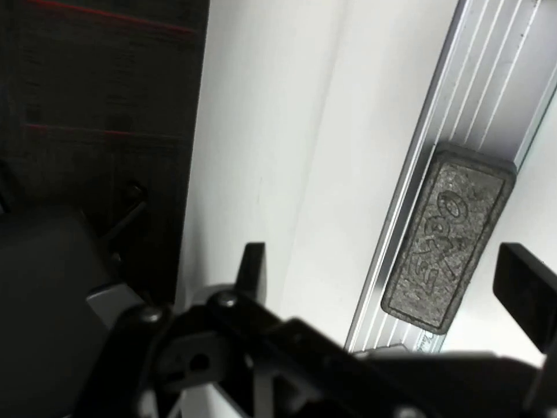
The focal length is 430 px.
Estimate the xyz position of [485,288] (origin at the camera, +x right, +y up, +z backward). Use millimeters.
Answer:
(148, -57, -297)

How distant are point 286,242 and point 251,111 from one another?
284 millimetres

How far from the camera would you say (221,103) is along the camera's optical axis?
0.977m

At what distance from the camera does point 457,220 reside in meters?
0.259

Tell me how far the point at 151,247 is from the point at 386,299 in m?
1.175

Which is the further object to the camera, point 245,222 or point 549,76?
point 245,222

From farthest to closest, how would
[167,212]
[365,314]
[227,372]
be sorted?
[167,212] → [365,314] → [227,372]

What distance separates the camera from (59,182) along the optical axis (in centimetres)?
119.6

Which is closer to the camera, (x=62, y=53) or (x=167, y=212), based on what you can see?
(x=62, y=53)

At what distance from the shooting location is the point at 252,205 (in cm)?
76.3

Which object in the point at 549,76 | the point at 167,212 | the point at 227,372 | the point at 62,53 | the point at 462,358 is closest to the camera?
the point at 462,358

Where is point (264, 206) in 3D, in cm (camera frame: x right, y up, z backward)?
(-2.2, 0.4, -70.0)

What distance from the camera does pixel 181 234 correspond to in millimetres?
1391

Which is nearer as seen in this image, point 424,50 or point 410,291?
point 410,291

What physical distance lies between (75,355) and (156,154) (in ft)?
1.950

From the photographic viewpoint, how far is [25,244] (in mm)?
759

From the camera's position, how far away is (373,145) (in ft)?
1.380

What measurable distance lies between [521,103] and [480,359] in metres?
0.218

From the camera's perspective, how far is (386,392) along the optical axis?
0.073 metres

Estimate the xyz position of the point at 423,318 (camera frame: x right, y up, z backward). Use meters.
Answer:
(0.099, -0.075, -0.286)

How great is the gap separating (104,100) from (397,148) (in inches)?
38.45

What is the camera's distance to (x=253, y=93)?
76.2cm

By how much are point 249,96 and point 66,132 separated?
0.622 metres
